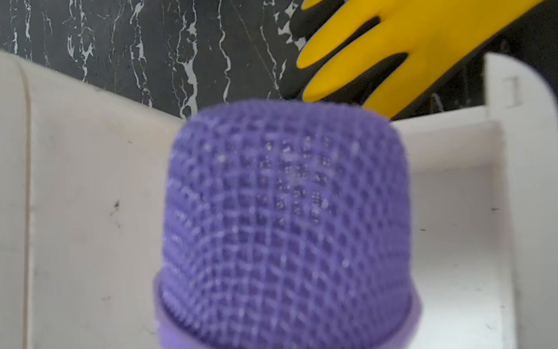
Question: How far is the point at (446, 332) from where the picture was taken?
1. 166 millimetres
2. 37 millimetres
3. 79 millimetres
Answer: 1

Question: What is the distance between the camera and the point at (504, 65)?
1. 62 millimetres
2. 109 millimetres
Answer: 2

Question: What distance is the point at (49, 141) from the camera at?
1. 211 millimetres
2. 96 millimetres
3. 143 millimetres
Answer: 2

